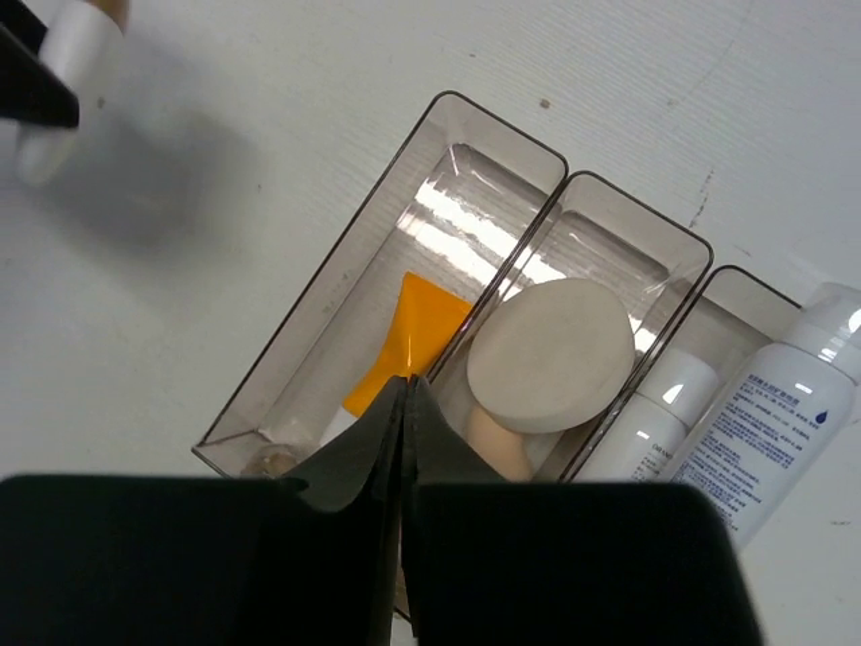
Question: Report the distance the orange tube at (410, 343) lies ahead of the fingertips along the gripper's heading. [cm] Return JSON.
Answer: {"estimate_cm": 9.9}

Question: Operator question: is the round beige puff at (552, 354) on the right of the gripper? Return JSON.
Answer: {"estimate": true}

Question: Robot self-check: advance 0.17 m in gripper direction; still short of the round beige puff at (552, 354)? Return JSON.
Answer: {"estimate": false}

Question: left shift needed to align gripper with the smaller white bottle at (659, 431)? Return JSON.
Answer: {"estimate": false}

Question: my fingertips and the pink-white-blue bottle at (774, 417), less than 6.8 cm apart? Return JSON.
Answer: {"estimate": false}

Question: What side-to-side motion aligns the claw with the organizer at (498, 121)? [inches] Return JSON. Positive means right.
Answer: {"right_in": 1.5}

